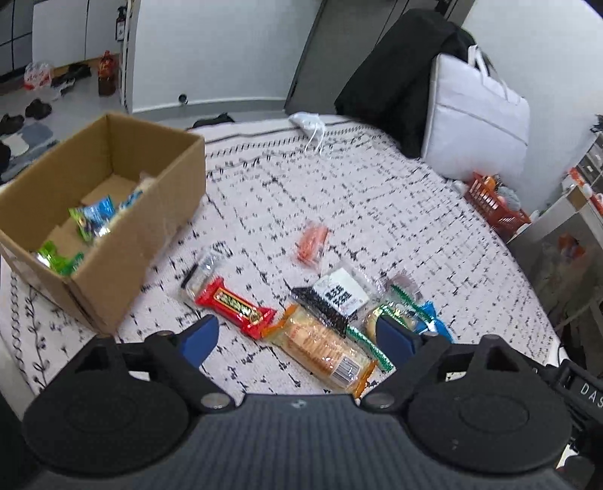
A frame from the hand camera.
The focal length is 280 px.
At what distance from the camera does the red bar @ 234,305 appear?
A) 523 mm
B) 361 mm
C) 249 mm
D) 758 mm
C
Give me the depth of the white face mask @ 309,123.
A) 1940 mm
B) 963 mm
C) 478 mm
C
Estimate depth: the white bag @ 475,117.
A) 1947 mm
B) 496 mm
C) 982 mm
D) 3858 mm
B
Between the black coat @ 392,79 and the black-and-white packet @ 335,294, which is at greater depth?
A) the black coat
B) the black-and-white packet
A
Based on this photo, what's the distance between the small orange packet @ 313,241 and the red bar @ 234,305?
A) 64 mm
B) 122 mm
B
Which has the larger depth value, the point at 147,212 or the orange cracker pack @ 324,347?
A) the orange cracker pack @ 324,347
B) the point at 147,212
A
Could you estimate how far the small orange packet @ 313,241 is from the camera?
A) 596 mm
B) 323 mm
B
